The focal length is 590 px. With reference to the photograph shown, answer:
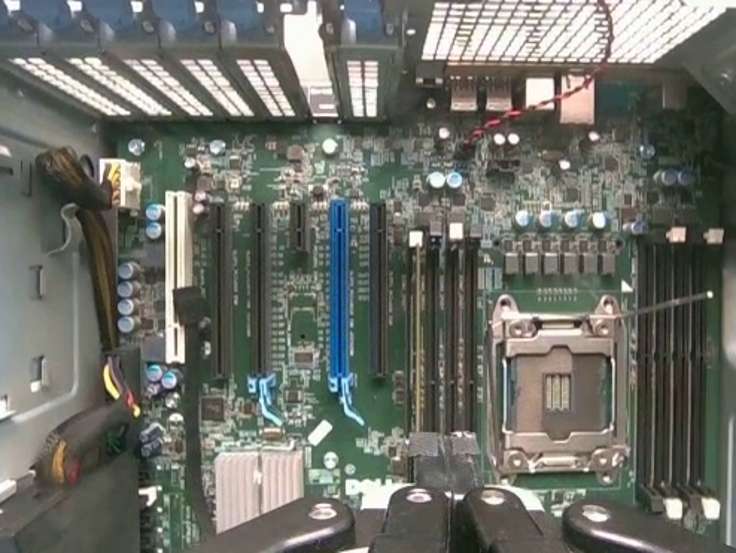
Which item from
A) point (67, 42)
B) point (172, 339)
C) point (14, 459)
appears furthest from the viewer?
point (172, 339)

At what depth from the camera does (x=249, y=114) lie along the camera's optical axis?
0.297m

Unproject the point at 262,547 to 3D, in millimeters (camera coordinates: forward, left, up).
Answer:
(90, 16, -41)

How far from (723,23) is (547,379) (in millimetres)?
187

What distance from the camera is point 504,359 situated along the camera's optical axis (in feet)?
1.021

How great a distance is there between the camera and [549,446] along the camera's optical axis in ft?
1.020

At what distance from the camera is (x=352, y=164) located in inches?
12.38

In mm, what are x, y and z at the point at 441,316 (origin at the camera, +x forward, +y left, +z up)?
(314, -40, -22)

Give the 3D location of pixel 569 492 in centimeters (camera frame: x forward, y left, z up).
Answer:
(31.7, -11.1, -11.9)

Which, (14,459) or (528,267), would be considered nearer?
(14,459)

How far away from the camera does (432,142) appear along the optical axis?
31.3cm

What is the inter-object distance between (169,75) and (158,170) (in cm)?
8.7

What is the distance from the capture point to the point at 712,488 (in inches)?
12.33

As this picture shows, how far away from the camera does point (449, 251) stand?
12.26 inches

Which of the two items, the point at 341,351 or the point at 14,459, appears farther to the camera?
the point at 341,351

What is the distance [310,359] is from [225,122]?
0.439 feet

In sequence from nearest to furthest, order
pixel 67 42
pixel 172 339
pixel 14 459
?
pixel 67 42 < pixel 14 459 < pixel 172 339

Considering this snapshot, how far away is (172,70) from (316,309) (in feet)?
0.455

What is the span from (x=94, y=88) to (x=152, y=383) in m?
0.148

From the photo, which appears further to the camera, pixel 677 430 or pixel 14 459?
pixel 677 430

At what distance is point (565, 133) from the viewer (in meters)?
0.311

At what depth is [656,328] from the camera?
31.3 cm

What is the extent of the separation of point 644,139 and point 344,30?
0.636 feet
